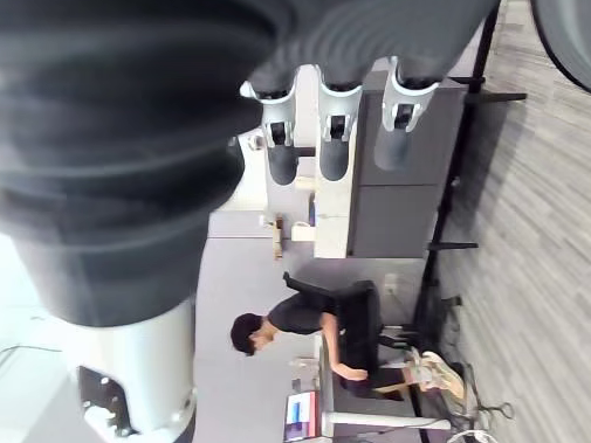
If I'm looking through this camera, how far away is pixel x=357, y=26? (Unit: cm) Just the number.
7.6

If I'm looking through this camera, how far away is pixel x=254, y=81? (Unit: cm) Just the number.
11.8

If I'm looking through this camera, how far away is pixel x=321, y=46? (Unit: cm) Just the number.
8.0

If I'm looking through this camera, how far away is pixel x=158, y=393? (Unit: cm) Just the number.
9.7

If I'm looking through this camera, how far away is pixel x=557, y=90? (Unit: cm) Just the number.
151.6

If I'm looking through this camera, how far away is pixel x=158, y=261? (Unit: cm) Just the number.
7.5

